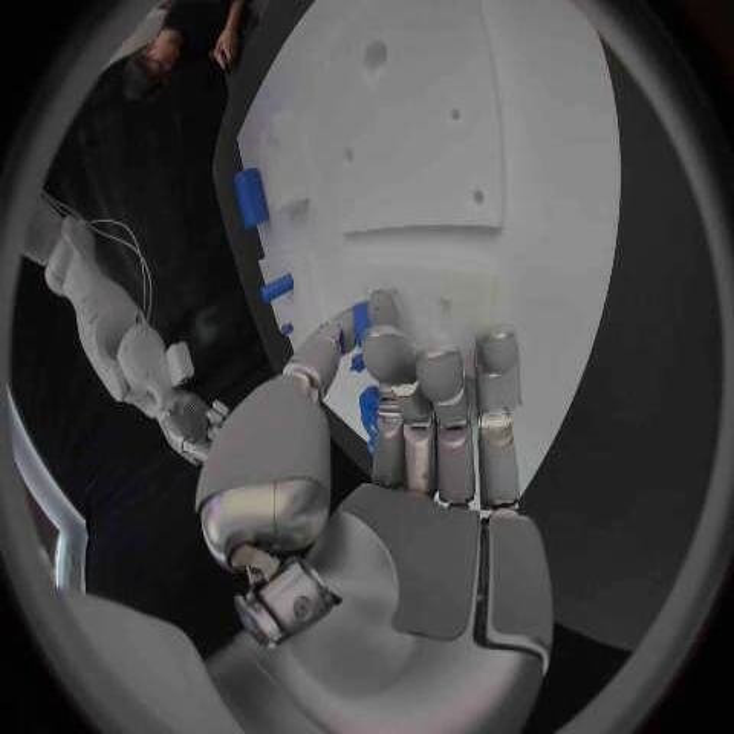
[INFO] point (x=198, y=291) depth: 51 cm
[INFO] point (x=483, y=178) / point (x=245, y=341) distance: 81 cm
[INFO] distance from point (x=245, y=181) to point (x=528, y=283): 29 cm
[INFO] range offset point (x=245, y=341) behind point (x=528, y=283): 61 cm
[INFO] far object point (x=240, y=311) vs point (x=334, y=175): Point (x=240, y=311)
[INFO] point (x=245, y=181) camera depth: 18 cm
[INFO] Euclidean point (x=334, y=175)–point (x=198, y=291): 65 cm
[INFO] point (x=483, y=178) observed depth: 6 cm
